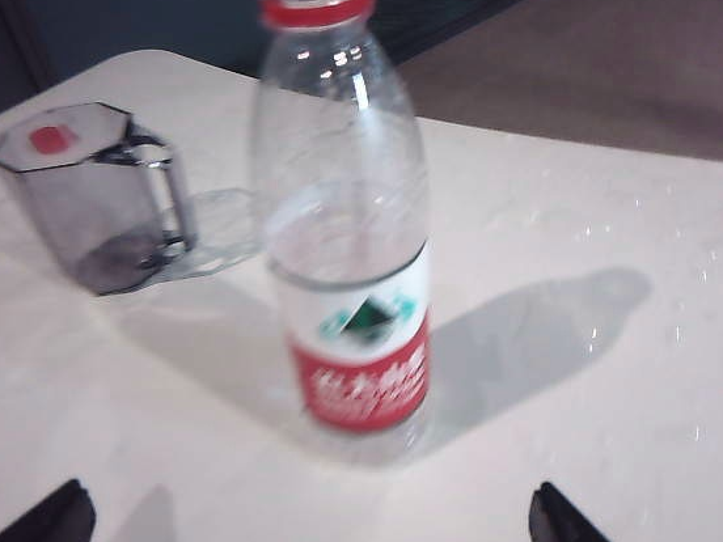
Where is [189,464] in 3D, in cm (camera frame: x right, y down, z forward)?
(-8.7, 9.8, 30.3)

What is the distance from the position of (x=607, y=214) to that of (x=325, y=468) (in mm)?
267

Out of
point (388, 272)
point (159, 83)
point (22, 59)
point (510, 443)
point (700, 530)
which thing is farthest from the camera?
point (22, 59)

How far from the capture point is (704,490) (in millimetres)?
270

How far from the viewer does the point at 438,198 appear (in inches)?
17.76

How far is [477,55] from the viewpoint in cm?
214.9

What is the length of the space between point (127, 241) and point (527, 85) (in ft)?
5.976

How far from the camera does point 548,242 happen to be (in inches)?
15.90

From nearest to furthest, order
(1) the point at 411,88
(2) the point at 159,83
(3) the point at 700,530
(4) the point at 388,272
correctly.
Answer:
(4) the point at 388,272, (3) the point at 700,530, (2) the point at 159,83, (1) the point at 411,88

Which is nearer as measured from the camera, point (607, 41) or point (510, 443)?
point (510, 443)

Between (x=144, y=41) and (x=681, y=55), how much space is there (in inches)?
67.43

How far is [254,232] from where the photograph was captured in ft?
1.441

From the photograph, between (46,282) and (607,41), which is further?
(607,41)

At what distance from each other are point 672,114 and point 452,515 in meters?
1.822

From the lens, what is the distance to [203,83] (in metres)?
0.631

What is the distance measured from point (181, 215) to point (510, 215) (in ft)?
0.751

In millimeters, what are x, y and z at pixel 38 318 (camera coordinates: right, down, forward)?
(-209, 31, 390)

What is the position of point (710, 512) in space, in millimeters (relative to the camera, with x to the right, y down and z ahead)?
(155, 107, 263)

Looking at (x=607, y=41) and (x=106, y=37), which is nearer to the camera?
(x=106, y=37)

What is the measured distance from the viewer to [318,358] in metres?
0.234

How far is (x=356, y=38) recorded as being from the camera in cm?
17.6

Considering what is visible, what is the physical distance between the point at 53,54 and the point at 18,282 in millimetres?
1168

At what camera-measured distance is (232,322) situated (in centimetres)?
37.3
